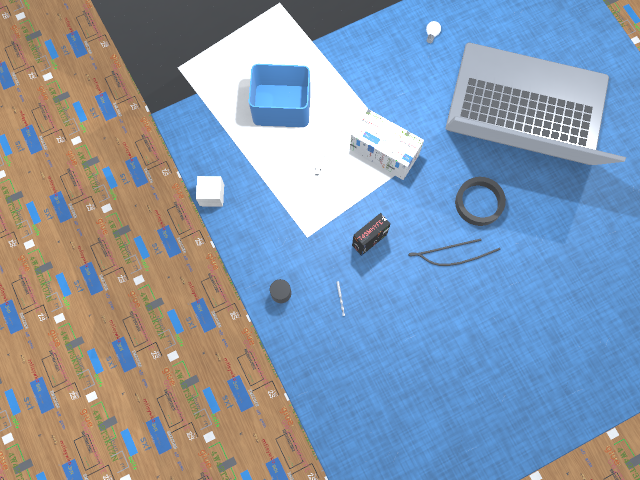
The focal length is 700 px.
Of the two, the box at (385, 144) and the spot at pixel (171, 100), the farther is the spot at pixel (171, 100).
Of the two, the spot at pixel (48, 243) and the bin at (280, 93), the farther is the spot at pixel (48, 243).
Of the two, the spot at pixel (519, 91) and the spot at pixel (221, 26), the farther is the spot at pixel (221, 26).
